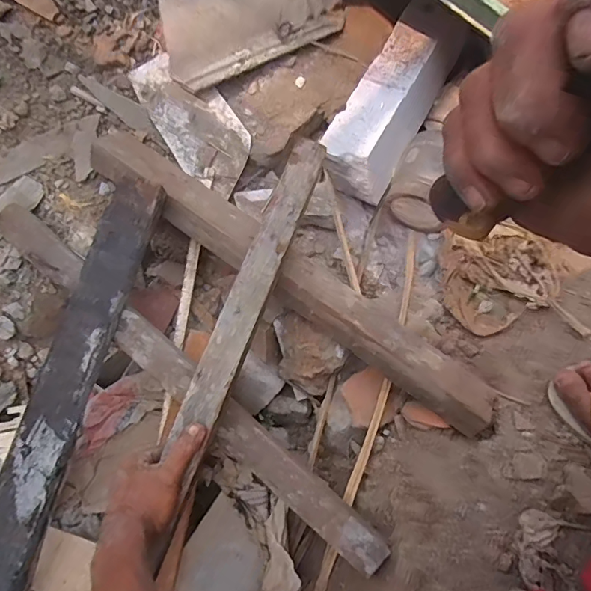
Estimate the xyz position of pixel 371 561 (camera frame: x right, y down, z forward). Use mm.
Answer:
(82, 287, 494)

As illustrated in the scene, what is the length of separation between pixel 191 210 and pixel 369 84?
30.5cm

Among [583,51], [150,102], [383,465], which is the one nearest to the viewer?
[583,51]

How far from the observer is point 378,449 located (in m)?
0.596

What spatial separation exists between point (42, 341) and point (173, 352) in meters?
0.222

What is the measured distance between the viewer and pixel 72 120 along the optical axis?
2.049 ft

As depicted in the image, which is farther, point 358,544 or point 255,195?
point 255,195

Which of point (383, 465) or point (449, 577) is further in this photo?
point (383, 465)

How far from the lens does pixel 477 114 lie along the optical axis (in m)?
0.156

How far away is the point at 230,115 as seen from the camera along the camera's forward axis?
2.155ft

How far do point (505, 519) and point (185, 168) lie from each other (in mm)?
595

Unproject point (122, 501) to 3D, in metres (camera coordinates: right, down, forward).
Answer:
(-0.158, 0.188, 0.416)

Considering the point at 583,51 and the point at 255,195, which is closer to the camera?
the point at 583,51

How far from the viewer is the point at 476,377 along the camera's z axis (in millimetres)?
571

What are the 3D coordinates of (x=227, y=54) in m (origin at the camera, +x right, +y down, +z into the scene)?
(-0.095, -0.340, 0.644)

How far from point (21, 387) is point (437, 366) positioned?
1.782 ft

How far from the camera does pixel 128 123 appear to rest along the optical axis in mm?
640

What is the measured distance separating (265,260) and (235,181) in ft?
0.707

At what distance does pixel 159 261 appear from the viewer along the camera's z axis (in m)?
0.673

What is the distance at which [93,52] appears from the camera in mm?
630

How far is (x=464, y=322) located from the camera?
2.047ft

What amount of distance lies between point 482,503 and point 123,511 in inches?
14.98

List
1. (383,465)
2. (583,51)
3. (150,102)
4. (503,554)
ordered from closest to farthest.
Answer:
1. (583,51)
2. (503,554)
3. (383,465)
4. (150,102)
